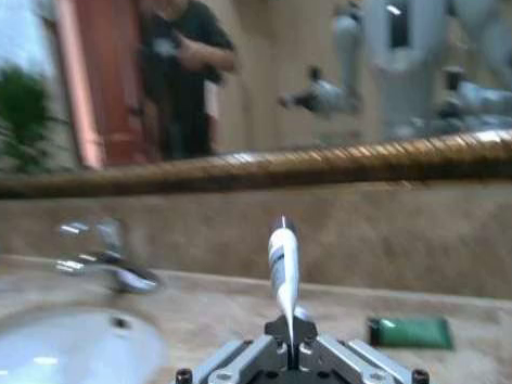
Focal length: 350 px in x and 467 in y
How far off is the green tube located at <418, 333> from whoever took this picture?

It's roughly 0.433 m from the lens.

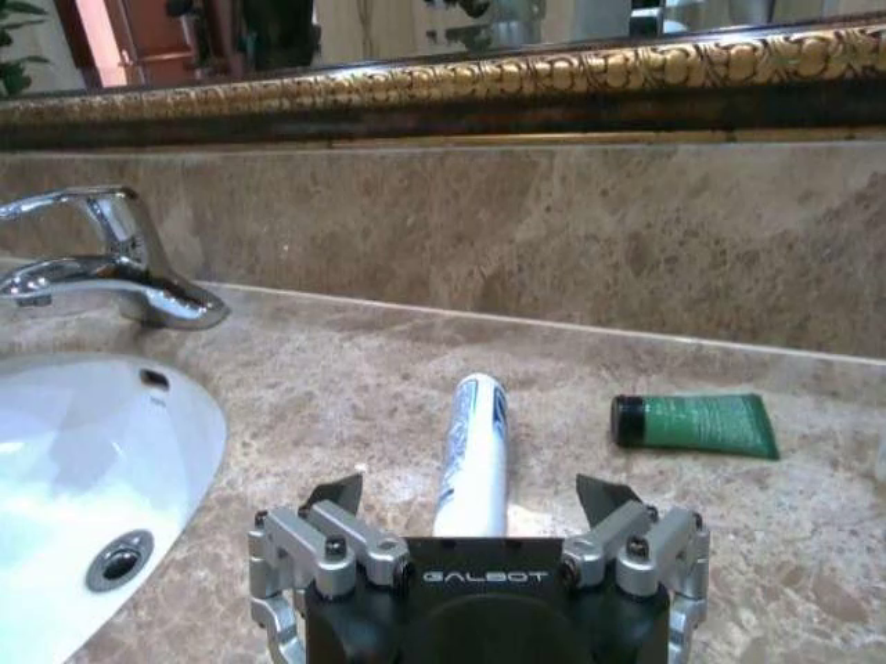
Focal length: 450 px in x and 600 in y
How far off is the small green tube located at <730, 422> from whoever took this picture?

It's roughly 0.287 m from the lens.

